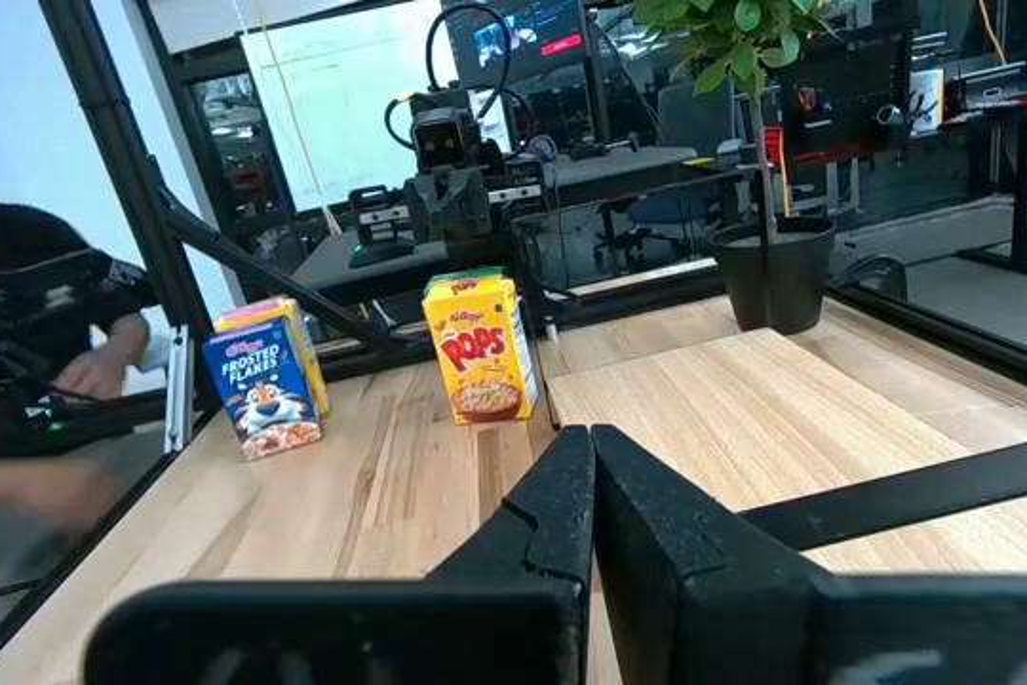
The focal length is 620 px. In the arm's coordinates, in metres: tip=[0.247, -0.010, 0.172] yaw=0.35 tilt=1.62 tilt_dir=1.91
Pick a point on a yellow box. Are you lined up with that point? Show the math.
Yellow box: pixel (472, 313)
Spot straight below the gripper: below the picture
Offset right in the picture: about -0.085 m
Offset up in the picture: about 0.412 m
Picture right, in the arm's axes = (cos(yaw), sin(yaw)) = (cos(0.35), sin(0.35)) = (0.939, 0.343)
Picture up, in the arm's axes = (-sin(yaw), cos(yaw)) = (-0.343, 0.939)
Move = offset right * picture right + offset up * picture up = -0.085 * (0.939, 0.343) + 0.412 * (-0.343, 0.939) = (-0.221, 0.358) m
New position = tip + move = (0.247, -0.010) + (-0.221, 0.358) = (0.026, 0.348) m
Distance to move = sqrt((-0.221)^2 + 0.358^2) = 0.421 m
Lined up (within 0.02 m)? 0.421 >= 0.02, so no
